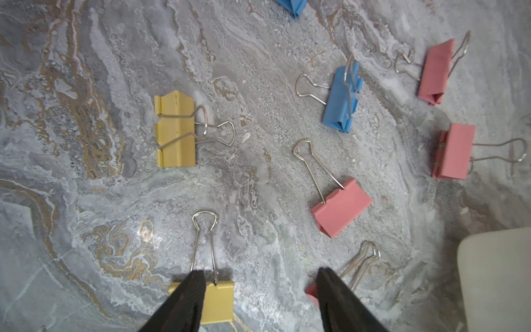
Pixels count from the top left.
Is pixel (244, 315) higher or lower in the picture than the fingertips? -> lower
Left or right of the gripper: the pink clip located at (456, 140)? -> right
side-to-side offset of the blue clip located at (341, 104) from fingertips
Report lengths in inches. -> right: 2.7 in
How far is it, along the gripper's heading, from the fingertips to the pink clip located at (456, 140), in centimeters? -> 11.0 cm
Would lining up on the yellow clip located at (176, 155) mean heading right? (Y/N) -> N
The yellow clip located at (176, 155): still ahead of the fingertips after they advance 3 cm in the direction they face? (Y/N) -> Y
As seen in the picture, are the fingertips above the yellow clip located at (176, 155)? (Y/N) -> N
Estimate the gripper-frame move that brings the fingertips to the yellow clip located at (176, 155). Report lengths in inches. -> left: 2.3 in, up: 1.5 in, forward: 2.3 in
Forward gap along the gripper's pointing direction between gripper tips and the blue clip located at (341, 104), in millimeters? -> 101 mm
